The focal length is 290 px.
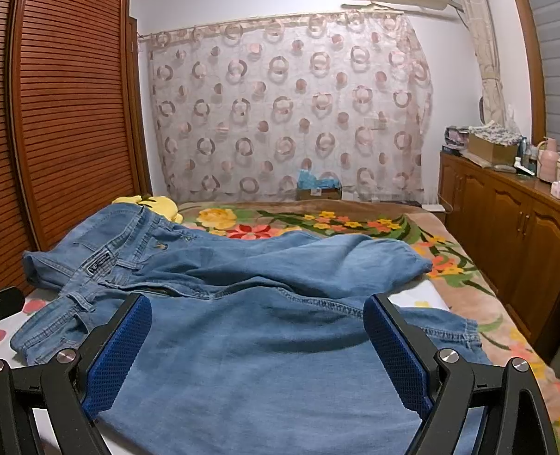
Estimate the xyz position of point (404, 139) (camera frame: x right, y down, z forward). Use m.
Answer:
(0.880, -0.607, 1.856)

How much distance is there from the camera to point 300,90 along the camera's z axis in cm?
191.1

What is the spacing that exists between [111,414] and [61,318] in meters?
0.137

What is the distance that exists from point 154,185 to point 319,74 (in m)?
1.624

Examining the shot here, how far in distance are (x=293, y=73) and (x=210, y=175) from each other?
1.002 meters

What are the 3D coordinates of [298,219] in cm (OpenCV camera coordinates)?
(7.8, -3.5, 127.3)

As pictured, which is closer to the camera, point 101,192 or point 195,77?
point 101,192

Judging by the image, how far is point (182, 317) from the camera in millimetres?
249

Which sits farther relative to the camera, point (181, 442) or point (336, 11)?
point (336, 11)

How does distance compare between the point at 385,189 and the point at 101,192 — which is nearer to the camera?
the point at 101,192

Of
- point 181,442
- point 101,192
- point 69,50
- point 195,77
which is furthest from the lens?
point 195,77

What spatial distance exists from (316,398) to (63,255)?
37.1cm

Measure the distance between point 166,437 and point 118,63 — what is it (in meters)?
1.541

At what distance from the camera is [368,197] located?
203.7 cm

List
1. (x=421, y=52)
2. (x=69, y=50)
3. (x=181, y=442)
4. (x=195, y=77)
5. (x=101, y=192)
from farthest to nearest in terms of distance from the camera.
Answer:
1. (x=195, y=77)
2. (x=421, y=52)
3. (x=101, y=192)
4. (x=69, y=50)
5. (x=181, y=442)

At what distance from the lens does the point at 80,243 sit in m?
0.355

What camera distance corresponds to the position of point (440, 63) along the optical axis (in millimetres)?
1645

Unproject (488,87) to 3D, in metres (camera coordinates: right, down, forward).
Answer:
(1.407, -0.907, 1.403)

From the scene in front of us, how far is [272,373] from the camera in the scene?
19.3cm

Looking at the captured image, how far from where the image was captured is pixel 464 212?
154.6 centimetres

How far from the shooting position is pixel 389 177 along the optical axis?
1.962 meters

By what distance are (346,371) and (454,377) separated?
14.7 centimetres

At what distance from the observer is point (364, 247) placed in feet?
1.251
